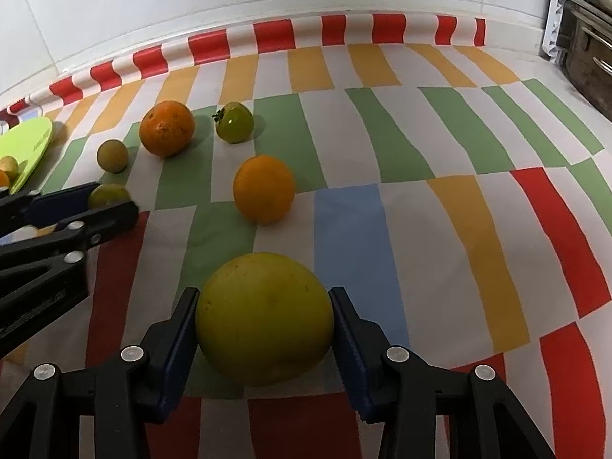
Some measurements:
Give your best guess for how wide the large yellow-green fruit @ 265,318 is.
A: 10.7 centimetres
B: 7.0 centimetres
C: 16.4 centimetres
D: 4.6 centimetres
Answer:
D
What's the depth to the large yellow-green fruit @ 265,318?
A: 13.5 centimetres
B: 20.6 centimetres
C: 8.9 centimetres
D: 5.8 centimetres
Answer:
C
